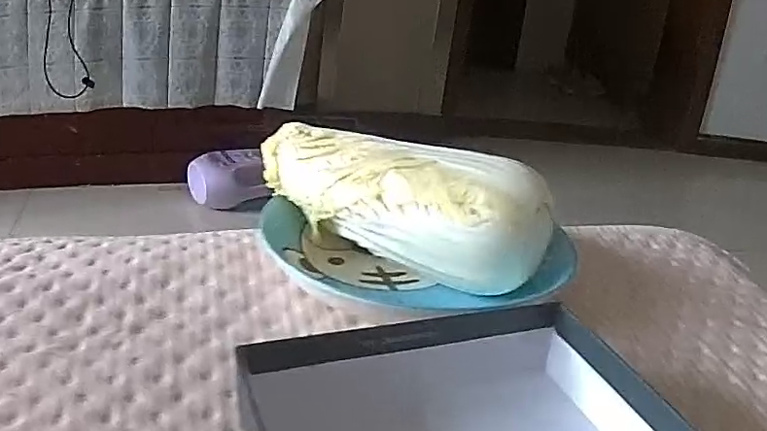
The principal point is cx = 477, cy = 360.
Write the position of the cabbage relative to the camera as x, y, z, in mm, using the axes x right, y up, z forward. [2, 54, 416]
